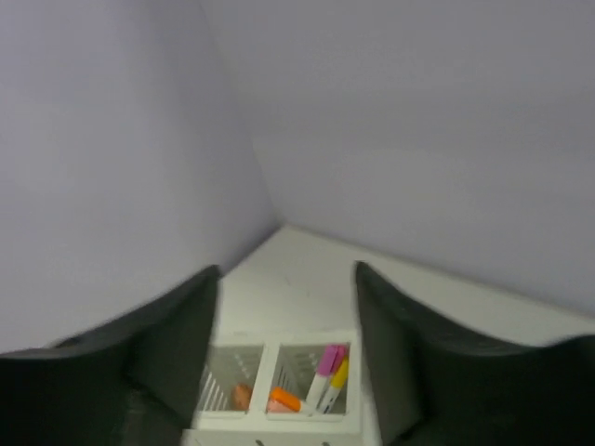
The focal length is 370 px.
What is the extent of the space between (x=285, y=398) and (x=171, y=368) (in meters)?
0.283

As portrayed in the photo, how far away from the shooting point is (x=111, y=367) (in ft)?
0.209

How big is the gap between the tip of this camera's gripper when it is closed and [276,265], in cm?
57.8

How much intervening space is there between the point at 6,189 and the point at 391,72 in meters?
0.510

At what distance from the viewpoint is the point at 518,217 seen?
47.4cm

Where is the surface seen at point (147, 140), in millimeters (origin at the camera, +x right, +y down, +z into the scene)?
(-242, -135, 582)

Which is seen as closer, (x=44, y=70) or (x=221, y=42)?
(x=44, y=70)

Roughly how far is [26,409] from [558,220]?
0.530m

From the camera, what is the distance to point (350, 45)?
1.580ft

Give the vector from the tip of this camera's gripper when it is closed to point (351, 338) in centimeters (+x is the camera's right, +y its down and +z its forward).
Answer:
(5.9, 9.7, 22.7)

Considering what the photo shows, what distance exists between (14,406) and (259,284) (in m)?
0.645

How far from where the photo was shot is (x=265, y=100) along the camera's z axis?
0.639 m

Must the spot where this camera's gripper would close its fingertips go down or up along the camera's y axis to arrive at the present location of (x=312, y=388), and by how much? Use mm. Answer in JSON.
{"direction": "down", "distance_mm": 145}

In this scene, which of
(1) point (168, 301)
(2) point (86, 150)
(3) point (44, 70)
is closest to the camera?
(1) point (168, 301)

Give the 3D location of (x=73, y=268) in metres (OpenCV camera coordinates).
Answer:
(-0.330, 0.062, 0.533)

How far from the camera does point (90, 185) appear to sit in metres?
0.531

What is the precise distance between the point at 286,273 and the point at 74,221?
357mm

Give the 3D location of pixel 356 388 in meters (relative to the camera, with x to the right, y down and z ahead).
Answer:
(0.051, 0.146, 0.328)

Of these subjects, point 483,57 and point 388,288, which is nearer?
point 388,288

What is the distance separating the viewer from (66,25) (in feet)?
1.556

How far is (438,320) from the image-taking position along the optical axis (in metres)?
0.089

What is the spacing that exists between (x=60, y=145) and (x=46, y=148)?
1.7 cm

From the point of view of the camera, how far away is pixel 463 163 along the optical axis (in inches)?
18.87

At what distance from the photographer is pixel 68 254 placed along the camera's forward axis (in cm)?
52.4

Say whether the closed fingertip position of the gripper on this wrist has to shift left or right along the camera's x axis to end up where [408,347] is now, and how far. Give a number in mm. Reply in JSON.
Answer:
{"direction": "right", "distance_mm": 27}

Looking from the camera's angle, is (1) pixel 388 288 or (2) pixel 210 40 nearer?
(1) pixel 388 288

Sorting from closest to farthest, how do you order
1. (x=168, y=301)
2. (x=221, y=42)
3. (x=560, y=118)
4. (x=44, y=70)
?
(x=168, y=301) < (x=560, y=118) < (x=44, y=70) < (x=221, y=42)
